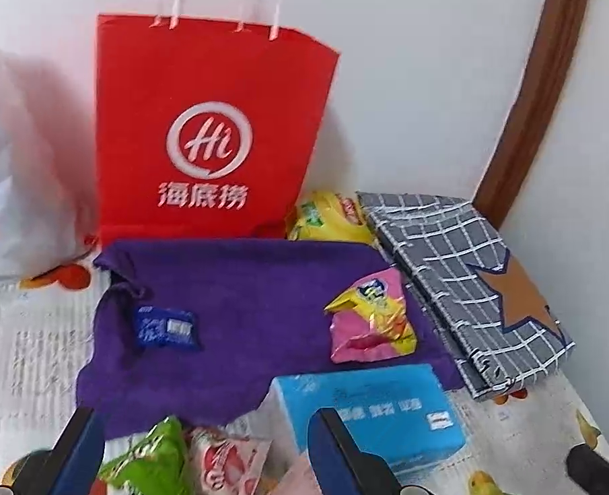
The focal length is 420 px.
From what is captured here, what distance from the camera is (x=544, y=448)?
1.257 ft

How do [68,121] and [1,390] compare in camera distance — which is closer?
[1,390]

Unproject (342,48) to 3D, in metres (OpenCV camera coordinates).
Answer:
(0.062, -0.263, 0.503)

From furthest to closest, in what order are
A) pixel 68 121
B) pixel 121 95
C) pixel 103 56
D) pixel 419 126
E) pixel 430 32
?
1. pixel 419 126
2. pixel 430 32
3. pixel 68 121
4. pixel 121 95
5. pixel 103 56

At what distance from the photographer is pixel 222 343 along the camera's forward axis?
0.38m

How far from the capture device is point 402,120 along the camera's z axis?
609mm

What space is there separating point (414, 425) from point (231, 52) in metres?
0.35

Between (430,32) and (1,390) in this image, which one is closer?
(1,390)

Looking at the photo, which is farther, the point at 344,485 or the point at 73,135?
the point at 73,135

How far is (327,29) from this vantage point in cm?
47.8

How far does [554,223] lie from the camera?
0.66 meters

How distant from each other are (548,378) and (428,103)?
1.425 ft

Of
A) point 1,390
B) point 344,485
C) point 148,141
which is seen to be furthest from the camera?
point 148,141

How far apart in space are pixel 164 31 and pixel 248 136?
138 mm

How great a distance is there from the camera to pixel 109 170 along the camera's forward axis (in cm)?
37.5

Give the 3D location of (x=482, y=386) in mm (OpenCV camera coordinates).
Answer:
(203, 140, 408)

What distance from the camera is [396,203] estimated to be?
2.036 ft

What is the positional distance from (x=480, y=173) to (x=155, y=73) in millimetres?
629

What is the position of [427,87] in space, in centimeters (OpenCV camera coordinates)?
(20.0, -24.8, 58.9)

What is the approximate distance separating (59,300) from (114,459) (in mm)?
190

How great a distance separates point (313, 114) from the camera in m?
0.42

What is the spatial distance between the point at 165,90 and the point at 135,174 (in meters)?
0.09

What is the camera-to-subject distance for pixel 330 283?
50.2cm
